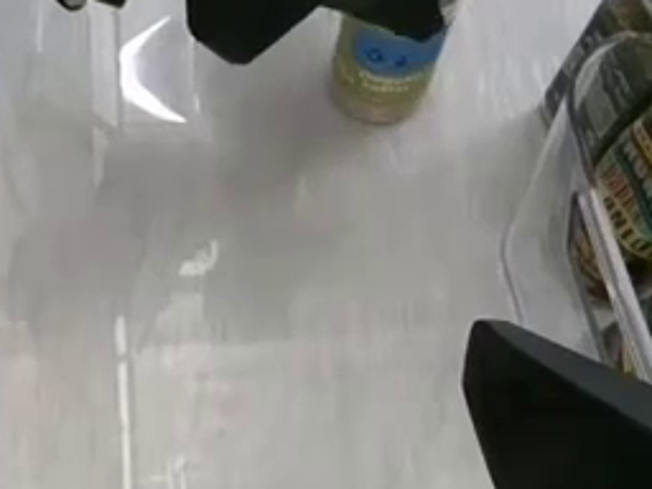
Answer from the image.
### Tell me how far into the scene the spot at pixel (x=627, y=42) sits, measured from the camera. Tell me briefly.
The estimated depth of the spot at pixel (x=627, y=42) from the camera is 314 mm.

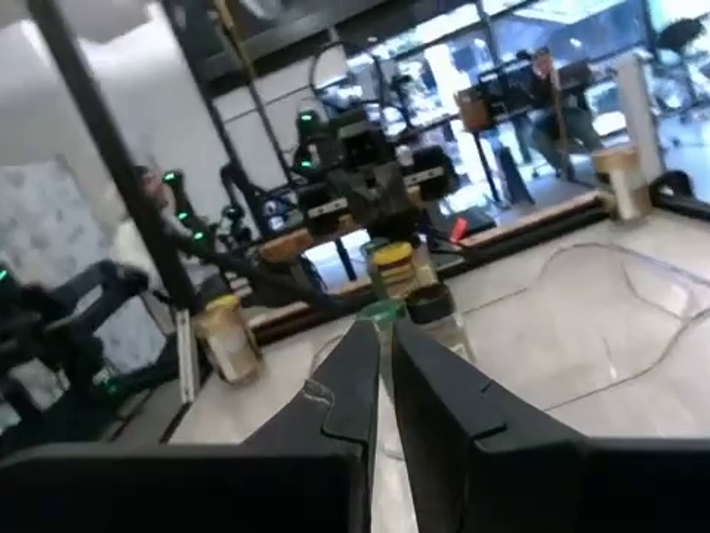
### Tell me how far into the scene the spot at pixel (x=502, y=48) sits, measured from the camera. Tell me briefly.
The estimated depth of the spot at pixel (x=502, y=48) from the camera is 3464 mm.

